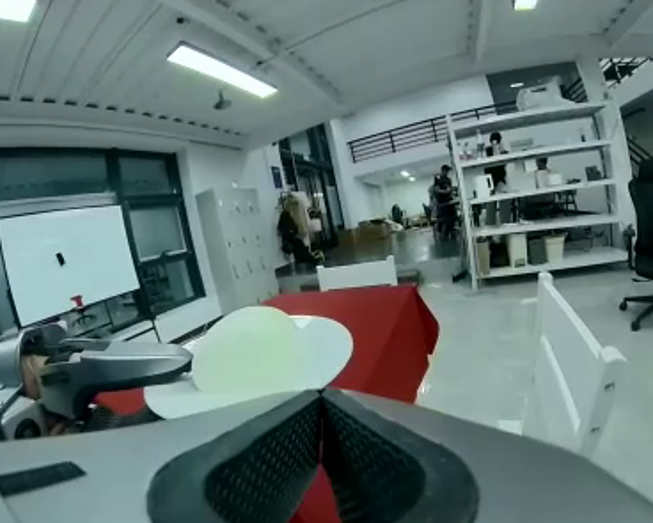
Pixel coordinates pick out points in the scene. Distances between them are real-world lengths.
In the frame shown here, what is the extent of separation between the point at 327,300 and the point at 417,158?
523.5 centimetres

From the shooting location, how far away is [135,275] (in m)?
2.172

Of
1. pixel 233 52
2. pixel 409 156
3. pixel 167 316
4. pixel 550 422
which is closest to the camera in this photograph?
pixel 550 422

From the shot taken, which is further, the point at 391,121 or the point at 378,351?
the point at 391,121

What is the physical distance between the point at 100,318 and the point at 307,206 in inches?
143.45

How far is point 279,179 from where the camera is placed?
4922 millimetres

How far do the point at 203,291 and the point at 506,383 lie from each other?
3.518 m

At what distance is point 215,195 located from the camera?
9.928ft

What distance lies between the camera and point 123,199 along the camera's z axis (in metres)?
2.597

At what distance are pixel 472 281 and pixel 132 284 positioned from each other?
3.308m

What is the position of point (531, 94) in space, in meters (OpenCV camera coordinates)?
(2.025, -1.661, 2.046)

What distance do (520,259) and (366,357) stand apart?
268.3 cm

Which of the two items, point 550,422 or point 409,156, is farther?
point 409,156

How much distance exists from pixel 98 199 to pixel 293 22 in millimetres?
2666

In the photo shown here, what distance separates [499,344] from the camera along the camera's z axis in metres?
1.564

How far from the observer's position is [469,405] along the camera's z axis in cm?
113.7

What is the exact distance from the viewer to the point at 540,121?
2.194m

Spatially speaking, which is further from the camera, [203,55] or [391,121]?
[391,121]

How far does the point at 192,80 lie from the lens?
220.0 cm

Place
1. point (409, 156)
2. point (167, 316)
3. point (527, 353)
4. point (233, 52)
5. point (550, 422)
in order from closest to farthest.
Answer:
point (550, 422) → point (527, 353) → point (233, 52) → point (167, 316) → point (409, 156)

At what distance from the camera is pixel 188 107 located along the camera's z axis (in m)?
2.666

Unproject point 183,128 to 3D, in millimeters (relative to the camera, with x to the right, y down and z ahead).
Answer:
(-1827, -1728, 3014)

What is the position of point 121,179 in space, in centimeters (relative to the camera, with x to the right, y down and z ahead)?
(-236.9, -96.6, 259.4)
